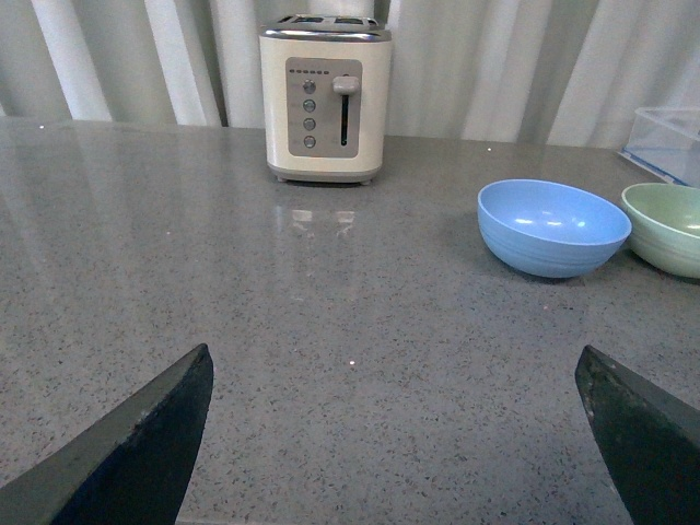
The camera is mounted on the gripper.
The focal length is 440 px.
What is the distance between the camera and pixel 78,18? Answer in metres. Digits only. 0.723
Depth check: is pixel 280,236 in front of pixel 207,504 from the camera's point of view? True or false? false
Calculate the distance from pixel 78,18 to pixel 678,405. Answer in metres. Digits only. 0.936
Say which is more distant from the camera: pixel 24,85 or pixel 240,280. pixel 24,85
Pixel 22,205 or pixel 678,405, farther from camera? pixel 22,205
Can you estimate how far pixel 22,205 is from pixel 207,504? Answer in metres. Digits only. 0.472
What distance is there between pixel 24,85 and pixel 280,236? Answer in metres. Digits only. 0.696
